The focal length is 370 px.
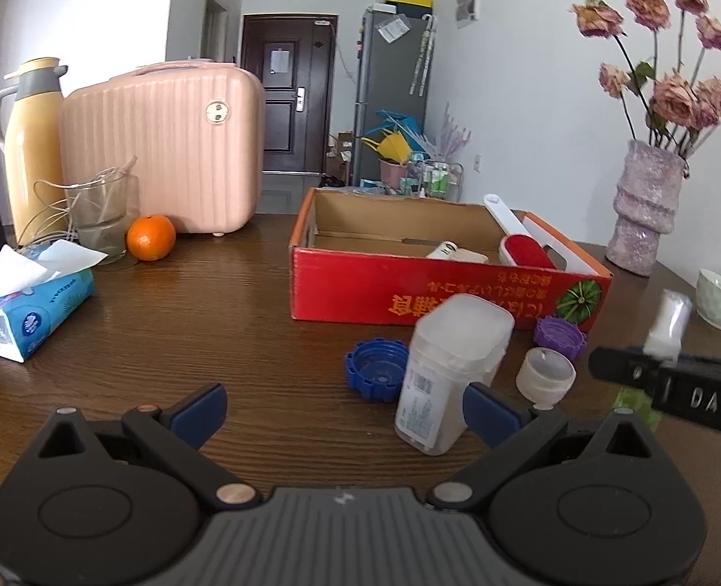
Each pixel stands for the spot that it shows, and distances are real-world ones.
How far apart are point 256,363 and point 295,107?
4.560 meters

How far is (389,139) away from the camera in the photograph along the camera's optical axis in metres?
2.509

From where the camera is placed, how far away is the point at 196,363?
10.27 inches

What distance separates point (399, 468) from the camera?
0.200 m

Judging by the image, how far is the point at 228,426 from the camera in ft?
0.700

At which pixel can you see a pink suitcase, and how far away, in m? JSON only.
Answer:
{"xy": [164, 146], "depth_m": 0.398}

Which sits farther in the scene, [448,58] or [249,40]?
[249,40]

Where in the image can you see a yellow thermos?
[32,142]

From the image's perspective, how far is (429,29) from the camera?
92.84 inches

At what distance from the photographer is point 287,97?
4041 millimetres

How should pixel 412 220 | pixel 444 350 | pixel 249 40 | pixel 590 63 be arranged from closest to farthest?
pixel 444 350 < pixel 412 220 < pixel 590 63 < pixel 249 40

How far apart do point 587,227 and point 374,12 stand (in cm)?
243.9

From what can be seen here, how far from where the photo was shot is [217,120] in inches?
15.59

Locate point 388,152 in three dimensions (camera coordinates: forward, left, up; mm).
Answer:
(2545, -206, 1011)

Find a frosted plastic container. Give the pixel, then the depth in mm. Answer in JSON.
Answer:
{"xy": [451, 370], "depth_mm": 177}

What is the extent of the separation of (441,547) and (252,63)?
486.9 centimetres

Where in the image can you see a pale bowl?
(717,298)

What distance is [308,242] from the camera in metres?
0.404

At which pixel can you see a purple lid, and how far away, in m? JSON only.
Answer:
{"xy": [558, 335], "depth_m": 0.309}

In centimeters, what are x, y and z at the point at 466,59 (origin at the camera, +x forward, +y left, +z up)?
(183.6, -64.6, 138.7)

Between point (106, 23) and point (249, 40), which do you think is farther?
point (249, 40)

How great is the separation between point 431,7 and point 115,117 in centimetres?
303.7

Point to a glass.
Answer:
(99, 218)
